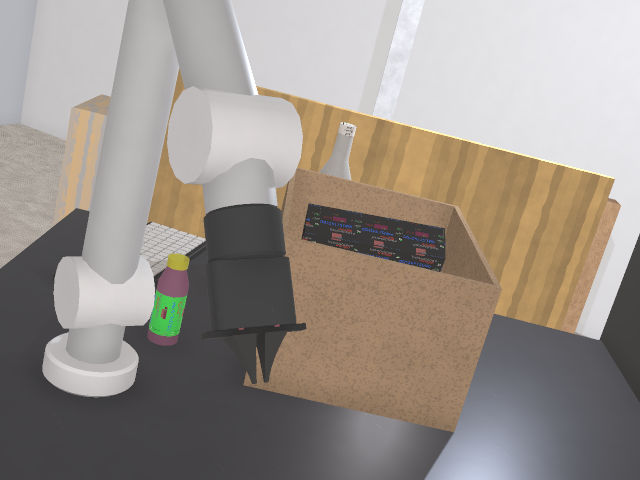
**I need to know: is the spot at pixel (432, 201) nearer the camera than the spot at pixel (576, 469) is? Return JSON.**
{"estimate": false}

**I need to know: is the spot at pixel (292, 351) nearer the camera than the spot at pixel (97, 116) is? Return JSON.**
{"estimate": true}

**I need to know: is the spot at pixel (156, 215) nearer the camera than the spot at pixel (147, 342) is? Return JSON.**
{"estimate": false}

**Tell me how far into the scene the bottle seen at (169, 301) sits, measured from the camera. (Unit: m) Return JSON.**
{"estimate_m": 1.21}

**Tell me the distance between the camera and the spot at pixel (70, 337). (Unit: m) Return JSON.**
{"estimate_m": 1.07}

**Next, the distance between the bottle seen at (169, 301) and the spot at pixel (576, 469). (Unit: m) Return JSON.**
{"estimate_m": 0.61}

